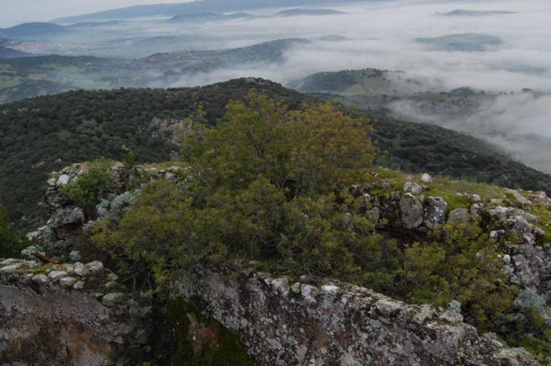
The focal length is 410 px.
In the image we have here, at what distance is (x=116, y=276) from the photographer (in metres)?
8.63

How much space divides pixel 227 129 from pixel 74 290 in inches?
199

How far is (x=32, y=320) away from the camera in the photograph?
332 inches

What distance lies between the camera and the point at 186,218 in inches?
308

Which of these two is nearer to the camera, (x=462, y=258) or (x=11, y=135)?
(x=462, y=258)

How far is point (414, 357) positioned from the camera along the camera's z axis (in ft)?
20.8

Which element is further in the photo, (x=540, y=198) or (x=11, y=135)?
(x=11, y=135)

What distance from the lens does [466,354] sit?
6109mm

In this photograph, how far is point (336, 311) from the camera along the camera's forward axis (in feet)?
22.4

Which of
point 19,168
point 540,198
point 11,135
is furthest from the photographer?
point 11,135

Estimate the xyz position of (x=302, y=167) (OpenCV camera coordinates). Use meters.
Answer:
(0.61, -0.35, 9.57)

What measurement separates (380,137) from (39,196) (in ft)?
133

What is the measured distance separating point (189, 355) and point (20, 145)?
47.1 meters

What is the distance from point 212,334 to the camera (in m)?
7.99

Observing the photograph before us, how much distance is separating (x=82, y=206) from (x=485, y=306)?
10623 millimetres

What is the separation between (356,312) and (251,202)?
9.35ft

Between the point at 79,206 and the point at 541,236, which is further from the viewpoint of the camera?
the point at 79,206

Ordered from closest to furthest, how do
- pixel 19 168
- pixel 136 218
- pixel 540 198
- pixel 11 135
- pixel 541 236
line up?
pixel 136 218 → pixel 541 236 → pixel 540 198 → pixel 19 168 → pixel 11 135

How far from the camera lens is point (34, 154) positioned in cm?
4126

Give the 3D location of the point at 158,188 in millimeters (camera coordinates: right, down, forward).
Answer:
(-2683, 118, 9221)

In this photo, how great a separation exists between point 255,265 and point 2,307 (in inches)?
228

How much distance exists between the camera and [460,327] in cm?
627

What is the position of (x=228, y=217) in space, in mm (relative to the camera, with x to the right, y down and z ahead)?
(-932, 686, 7951)
